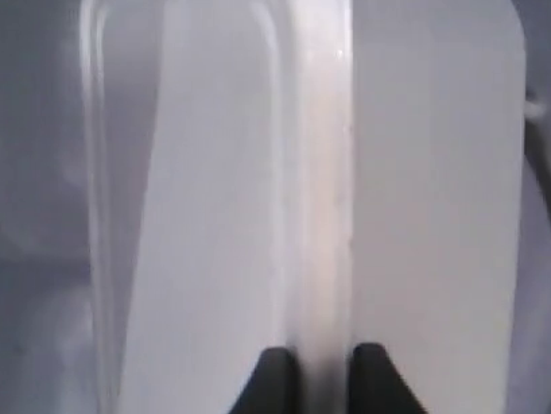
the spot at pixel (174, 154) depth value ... 0.17 m
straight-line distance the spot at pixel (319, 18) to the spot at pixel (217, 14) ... 0.03 m
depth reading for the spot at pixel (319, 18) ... 0.12 m
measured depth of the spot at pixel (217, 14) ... 0.14 m
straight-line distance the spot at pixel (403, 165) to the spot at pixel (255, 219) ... 0.03 m
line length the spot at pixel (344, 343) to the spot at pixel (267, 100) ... 0.05 m
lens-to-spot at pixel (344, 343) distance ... 0.11 m
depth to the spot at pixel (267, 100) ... 0.13 m
